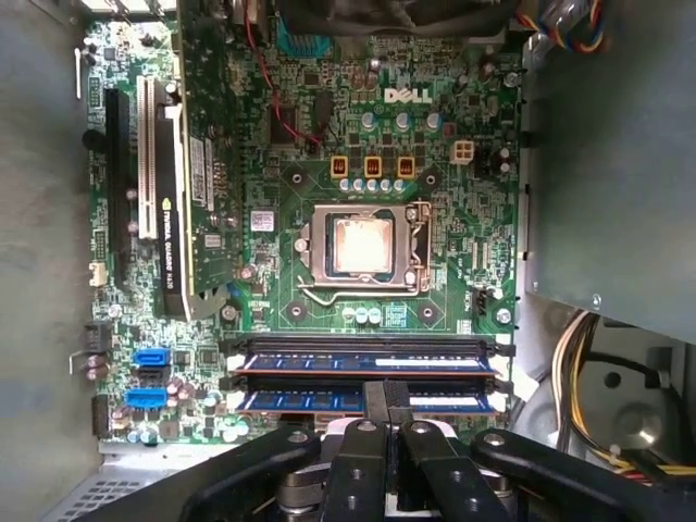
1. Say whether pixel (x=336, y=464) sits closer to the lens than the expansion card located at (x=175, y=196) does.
Yes
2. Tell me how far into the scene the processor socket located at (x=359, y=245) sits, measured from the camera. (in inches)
9.4
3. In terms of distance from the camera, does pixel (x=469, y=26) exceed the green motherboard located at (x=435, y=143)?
No
